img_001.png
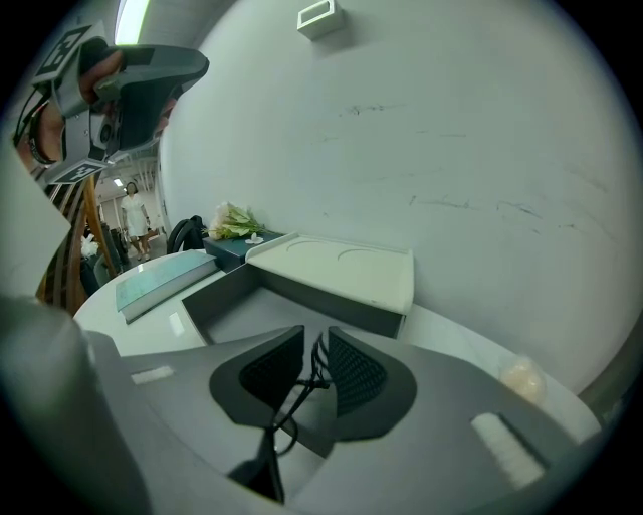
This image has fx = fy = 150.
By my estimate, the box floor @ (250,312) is 21.2 cm from the camera.
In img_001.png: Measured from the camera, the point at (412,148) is 17.5 cm away.
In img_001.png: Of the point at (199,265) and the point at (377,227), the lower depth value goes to the point at (377,227).
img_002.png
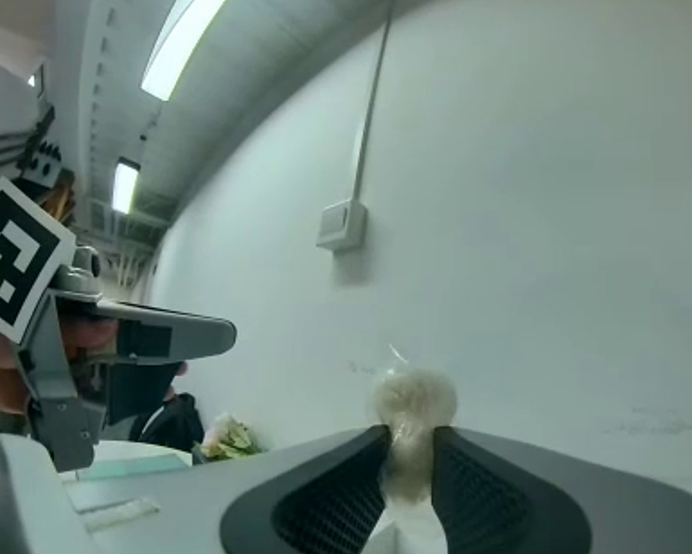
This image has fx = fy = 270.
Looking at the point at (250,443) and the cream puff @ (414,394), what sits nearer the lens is the cream puff @ (414,394).
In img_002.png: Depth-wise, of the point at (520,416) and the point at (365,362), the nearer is the point at (520,416).
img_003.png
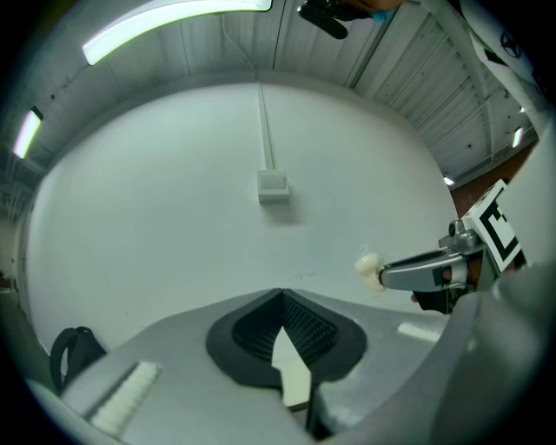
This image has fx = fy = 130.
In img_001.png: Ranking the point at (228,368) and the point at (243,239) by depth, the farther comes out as the point at (243,239).
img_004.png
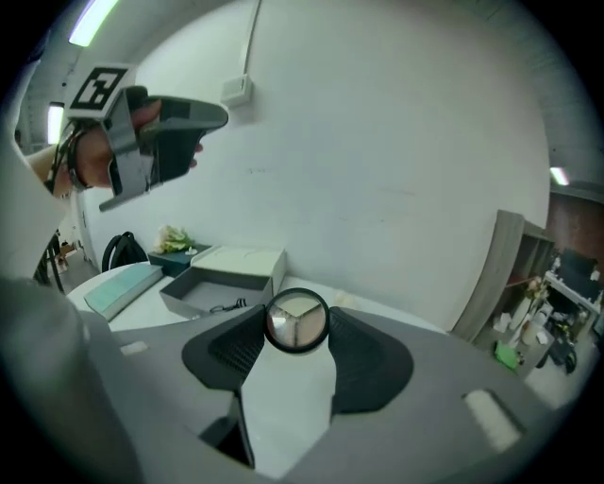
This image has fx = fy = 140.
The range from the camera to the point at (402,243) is 38.2 cm.
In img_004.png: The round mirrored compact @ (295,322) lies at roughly 10.2 cm from the camera.
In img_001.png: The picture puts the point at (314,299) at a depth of 20.5 cm.
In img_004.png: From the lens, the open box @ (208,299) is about 30.3 cm away.
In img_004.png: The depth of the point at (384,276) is 41.6 cm.
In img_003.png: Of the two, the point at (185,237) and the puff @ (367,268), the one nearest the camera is the puff @ (367,268).
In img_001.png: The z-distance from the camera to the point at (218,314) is 20.3 cm.
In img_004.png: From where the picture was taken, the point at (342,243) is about 40.8 cm away.
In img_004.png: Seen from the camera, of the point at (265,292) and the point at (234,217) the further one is the point at (234,217).
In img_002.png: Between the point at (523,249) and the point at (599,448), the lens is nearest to the point at (599,448).
